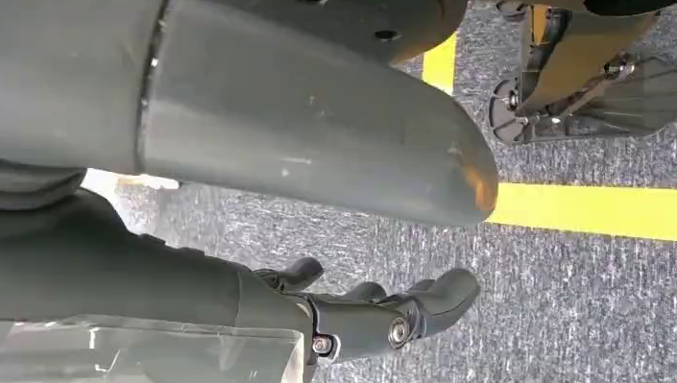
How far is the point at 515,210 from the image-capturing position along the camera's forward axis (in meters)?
0.630

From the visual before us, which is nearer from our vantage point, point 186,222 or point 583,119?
point 583,119

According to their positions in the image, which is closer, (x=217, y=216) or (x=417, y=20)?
(x=417, y=20)

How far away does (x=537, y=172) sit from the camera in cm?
60.7

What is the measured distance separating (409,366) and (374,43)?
0.717 metres

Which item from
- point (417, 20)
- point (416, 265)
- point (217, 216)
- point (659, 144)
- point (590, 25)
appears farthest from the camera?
point (217, 216)

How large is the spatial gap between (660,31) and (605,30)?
1.186ft

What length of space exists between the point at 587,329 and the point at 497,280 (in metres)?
0.139

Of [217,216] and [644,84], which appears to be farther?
[217,216]

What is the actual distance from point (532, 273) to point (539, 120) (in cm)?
22.9

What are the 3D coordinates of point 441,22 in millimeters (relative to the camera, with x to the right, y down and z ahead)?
(35, -58, 139)

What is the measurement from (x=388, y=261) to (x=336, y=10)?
0.696 meters

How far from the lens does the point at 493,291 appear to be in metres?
0.650

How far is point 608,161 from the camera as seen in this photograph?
0.543 meters

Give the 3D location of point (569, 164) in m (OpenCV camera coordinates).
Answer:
(0.334, -0.039, 0.576)

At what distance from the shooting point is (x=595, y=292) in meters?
0.549

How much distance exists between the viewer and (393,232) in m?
0.782

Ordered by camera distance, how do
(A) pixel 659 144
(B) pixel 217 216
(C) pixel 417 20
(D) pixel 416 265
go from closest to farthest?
(C) pixel 417 20 → (A) pixel 659 144 → (D) pixel 416 265 → (B) pixel 217 216

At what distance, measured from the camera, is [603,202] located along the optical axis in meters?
0.546

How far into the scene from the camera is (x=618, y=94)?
1.702 ft

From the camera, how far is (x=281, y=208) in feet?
3.256

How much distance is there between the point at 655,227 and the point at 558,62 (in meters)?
0.335

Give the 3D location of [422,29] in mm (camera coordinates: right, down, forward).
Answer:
(29, -56, 139)
